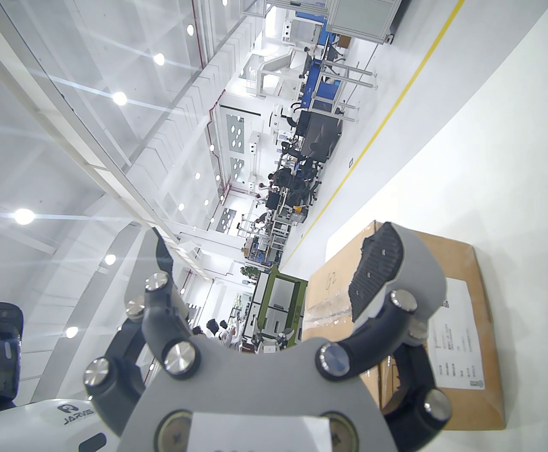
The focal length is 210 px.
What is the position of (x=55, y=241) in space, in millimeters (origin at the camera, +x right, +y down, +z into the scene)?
(-3535, 358, 3242)

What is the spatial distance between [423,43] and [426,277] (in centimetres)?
289.3

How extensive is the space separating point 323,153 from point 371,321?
495.2 cm

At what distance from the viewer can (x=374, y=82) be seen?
9.723 feet

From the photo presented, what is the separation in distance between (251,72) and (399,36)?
464.6cm

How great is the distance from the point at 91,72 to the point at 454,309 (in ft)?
14.640

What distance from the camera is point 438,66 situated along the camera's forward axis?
59.82 inches

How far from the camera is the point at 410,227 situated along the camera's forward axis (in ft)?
1.460

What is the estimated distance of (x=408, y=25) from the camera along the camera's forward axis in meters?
2.189

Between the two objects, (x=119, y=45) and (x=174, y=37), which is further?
(x=174, y=37)

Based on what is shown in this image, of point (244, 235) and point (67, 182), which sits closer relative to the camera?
point (67, 182)

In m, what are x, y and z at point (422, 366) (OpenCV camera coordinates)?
(0.053, 0.049, 0.064)

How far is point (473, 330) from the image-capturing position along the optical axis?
23.7 cm

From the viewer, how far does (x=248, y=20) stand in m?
5.379

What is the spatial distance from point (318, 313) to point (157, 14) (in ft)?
17.261

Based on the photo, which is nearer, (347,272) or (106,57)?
(347,272)

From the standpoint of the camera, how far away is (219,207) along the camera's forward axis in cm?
676.2

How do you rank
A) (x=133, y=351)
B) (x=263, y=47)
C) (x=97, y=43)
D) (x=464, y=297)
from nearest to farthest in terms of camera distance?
(x=133, y=351)
(x=464, y=297)
(x=97, y=43)
(x=263, y=47)

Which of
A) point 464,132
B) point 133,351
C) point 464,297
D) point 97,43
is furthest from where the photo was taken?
point 97,43

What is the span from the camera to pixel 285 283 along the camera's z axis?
205.8 cm

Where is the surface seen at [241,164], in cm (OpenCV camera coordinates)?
(-80.7, -171.9, 640.9)

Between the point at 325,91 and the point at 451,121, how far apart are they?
441.1 centimetres

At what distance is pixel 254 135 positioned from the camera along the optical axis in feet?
19.692
